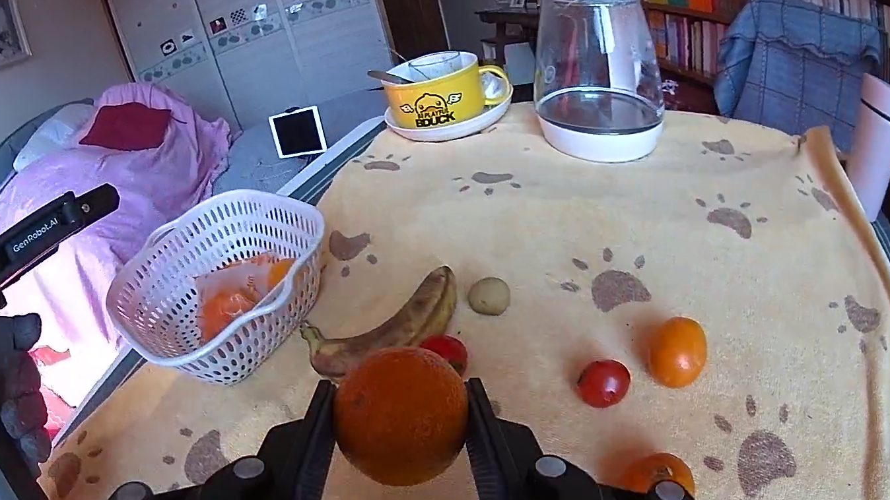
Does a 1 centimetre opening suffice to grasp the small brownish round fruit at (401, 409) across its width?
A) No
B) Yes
A
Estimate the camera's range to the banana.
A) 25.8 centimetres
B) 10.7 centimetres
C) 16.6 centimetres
A
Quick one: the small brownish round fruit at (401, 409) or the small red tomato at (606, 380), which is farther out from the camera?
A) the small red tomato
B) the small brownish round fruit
A
